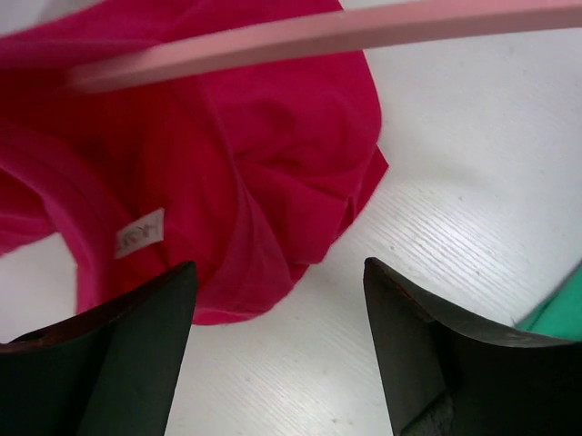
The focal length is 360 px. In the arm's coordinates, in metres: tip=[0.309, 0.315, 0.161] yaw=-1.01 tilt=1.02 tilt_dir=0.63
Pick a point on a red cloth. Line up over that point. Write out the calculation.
Red cloth: at (259, 159)
Where the gripper would land: (305, 270)
Gap right in the picture ≈ -0.030 m
Gap up in the picture ≈ 0.079 m
Picture right, in the arm's axes = (cos(yaw), sin(yaw)) = (cos(-1.01), sin(-1.01)) = (0.532, -0.847)
Picture up, in the arm's axes = (-sin(yaw), cos(yaw)) = (0.847, 0.532)
Move = gap right * picture right + gap up * picture up = -0.030 * (0.532, -0.847) + 0.079 * (0.847, 0.532) = (0.051, 0.067) m
Goal = tip + move = (0.309, 0.315) + (0.051, 0.067) = (0.360, 0.382) m
Length of the move = sqrt(0.051^2 + 0.067^2) = 0.084 m
Lined up before the move (within 0.02 m)? 0.084 >= 0.02, so no
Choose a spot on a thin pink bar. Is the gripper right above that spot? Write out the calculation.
Thin pink bar: at (393, 24)
Where the gripper would land: (305, 270)
Gap right in the picture ≈ 0.044 m
Gap up in the picture ≈ 0.077 m
Picture right, in the arm's axes = (cos(yaw), sin(yaw)) = (cos(-1.01), sin(-1.01)) = (0.532, -0.847)
Picture up, in the arm's axes = (-sin(yaw), cos(yaw)) = (0.847, 0.532)
Move = gap right * picture right + gap up * picture up = 0.044 * (0.532, -0.847) + 0.077 * (0.847, 0.532) = (0.089, 0.004) m
Goal = tip + move = (0.309, 0.315) + (0.089, 0.004) = (0.398, 0.319) m
Length of the move = sqrt(0.089^2 + 0.004^2) = 0.089 m
Lined up (within 0.02 m)? 0.089 >= 0.02, so no
